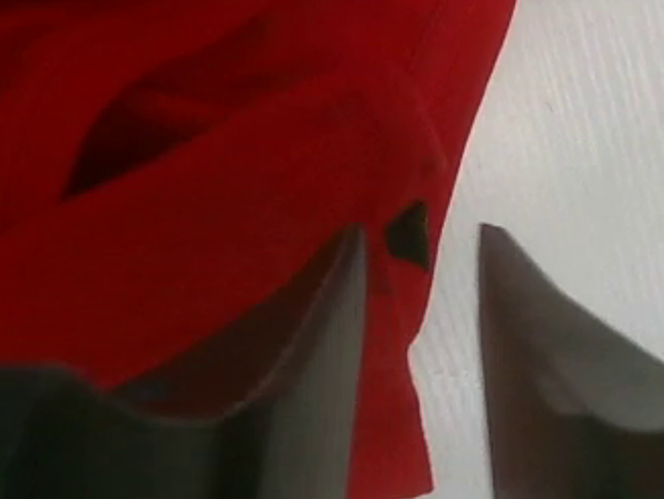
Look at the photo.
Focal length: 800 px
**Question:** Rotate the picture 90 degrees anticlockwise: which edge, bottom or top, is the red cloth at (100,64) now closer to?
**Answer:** bottom

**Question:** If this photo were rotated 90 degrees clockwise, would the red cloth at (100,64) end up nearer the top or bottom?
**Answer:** top

